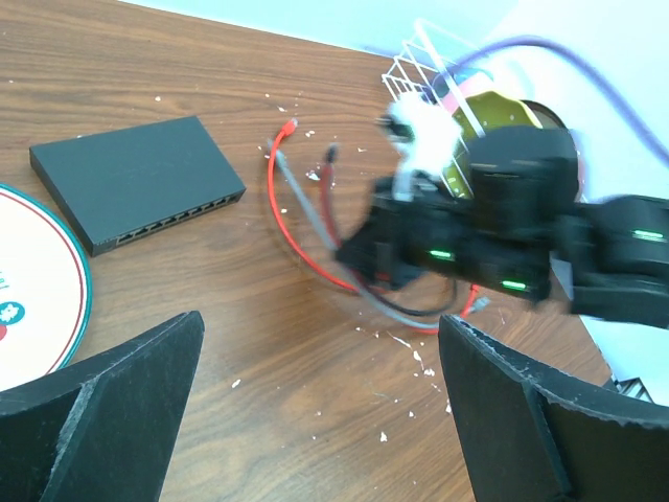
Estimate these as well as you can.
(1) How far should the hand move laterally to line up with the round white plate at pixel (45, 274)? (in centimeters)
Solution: left by 21.3 centimeters
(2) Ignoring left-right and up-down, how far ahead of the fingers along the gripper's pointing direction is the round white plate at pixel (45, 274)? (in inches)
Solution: 4.4 inches
